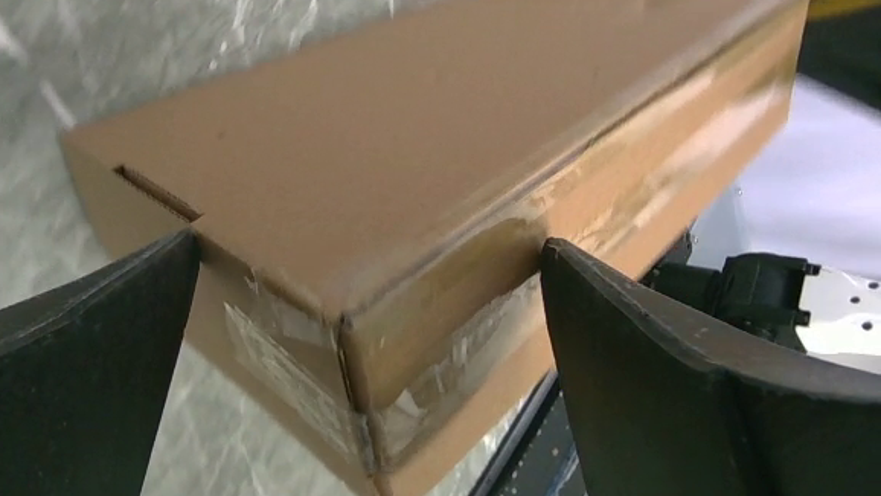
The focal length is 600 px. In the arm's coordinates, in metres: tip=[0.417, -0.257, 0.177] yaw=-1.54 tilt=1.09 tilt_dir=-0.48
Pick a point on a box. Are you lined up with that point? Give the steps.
Box: pixel (371, 183)
Spot straight below the gripper: (367, 247)
Error right in the image ≈ 0.002 m
Error up in the image ≈ 0.016 m
Image right, in the arm's axes = (cos(yaw), sin(yaw)) = (cos(-1.54), sin(-1.54)) = (0.031, -1.000)
Image up, in the arm's axes = (-sin(yaw), cos(yaw)) = (1.000, 0.031)
Move = error right * image right + error up * image up = 0.002 * (0.031, -1.000) + 0.016 * (1.000, 0.031) = (0.016, -0.002) m
Goal = tip + move = (0.417, -0.257) + (0.016, -0.002) = (0.433, -0.259) m
Length of the move = sqrt(0.016^2 + (-0.002)^2) = 0.016 m
Lined up (within 0.02 m)? 0.016 < 0.02, so yes
